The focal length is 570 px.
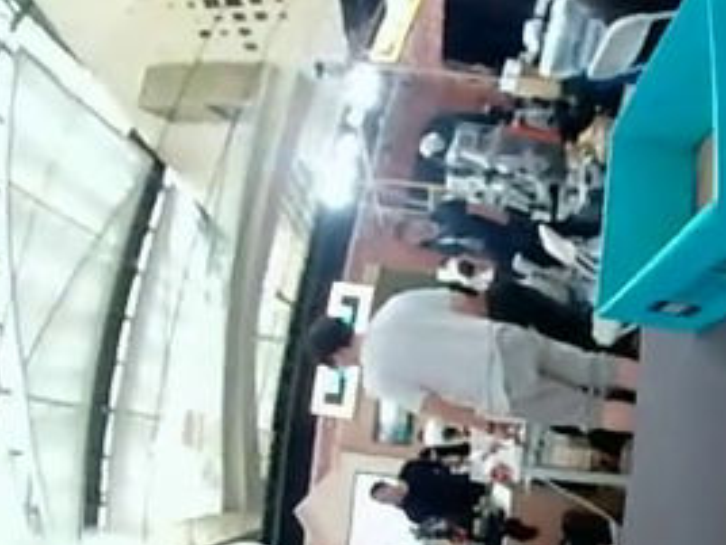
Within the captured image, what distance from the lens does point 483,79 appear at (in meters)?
6.301

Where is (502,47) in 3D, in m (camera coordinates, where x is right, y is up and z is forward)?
(1.335, 2.516, 5.839)

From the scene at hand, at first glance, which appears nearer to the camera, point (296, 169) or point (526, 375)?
point (526, 375)

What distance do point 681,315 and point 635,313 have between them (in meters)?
0.058

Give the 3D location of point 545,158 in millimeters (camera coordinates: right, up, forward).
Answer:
(1474, 997, 4599)

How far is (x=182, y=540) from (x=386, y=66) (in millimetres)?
5959

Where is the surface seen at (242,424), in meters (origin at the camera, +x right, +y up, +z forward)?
(-1.511, -1.722, 6.654)

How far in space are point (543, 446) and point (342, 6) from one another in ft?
18.508

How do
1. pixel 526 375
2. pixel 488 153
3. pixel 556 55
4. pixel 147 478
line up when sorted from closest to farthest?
pixel 526 375
pixel 556 55
pixel 488 153
pixel 147 478

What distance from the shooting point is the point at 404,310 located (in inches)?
93.65

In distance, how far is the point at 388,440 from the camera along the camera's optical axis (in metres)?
6.555

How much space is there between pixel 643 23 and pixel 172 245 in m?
5.977

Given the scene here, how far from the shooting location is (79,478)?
17.932 ft

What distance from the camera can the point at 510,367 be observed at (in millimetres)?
2183

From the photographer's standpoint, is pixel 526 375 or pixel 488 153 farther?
pixel 488 153

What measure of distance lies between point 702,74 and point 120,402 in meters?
6.866

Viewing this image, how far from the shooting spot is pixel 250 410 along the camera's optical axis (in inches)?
262.48

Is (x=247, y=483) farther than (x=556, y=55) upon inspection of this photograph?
Yes

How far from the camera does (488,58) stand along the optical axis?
6.011 metres

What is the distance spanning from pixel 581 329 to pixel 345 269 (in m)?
4.417

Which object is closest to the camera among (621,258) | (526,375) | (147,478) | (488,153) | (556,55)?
(621,258)

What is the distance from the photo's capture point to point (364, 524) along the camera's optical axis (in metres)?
6.189

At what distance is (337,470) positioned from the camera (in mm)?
6603
